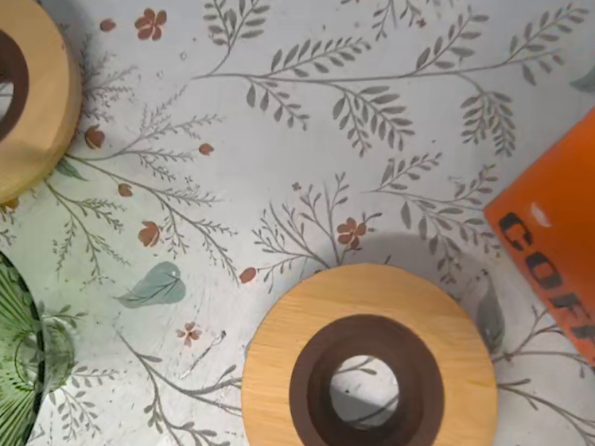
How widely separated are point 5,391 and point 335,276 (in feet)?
0.555

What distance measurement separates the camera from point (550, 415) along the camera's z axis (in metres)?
0.224

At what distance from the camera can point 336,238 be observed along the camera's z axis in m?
0.248

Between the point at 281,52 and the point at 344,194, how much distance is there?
2.86 inches

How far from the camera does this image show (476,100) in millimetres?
254

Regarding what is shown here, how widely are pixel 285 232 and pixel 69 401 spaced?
12.8cm

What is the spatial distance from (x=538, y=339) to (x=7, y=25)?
0.276 metres

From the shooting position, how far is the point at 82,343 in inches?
9.86

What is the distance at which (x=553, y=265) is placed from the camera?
0.679ft

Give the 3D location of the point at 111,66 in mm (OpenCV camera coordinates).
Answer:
(-95, -73, 277)

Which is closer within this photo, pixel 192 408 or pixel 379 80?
pixel 192 408

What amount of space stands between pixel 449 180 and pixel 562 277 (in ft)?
0.212

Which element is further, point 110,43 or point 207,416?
point 110,43

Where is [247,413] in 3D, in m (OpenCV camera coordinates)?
(-0.021, 0.073, 0.211)

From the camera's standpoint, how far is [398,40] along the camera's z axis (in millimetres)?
263

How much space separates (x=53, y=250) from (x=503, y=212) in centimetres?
20.8

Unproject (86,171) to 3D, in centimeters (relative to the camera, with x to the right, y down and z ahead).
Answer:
(-10.6, -2.3, 26.8)

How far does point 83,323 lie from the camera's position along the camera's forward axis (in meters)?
0.252

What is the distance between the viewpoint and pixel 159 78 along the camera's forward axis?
0.273 meters

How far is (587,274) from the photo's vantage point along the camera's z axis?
0.618 ft

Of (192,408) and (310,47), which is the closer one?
(192,408)
